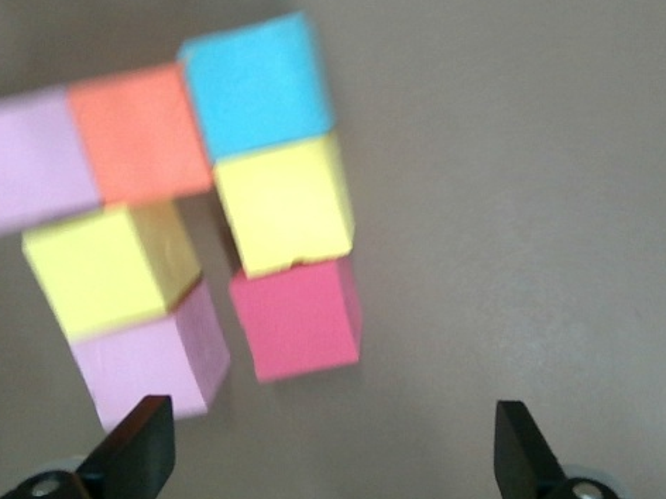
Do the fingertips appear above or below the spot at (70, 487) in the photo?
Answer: Above
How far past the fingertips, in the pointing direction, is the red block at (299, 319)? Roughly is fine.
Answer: 5 in
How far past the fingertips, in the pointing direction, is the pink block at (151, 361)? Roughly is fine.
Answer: 5 in
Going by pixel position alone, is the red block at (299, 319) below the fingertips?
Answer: No
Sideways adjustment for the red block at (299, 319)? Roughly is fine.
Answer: Left: 1 in
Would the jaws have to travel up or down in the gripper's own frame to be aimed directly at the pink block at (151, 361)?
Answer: Down
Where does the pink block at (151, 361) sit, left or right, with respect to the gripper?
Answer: Left
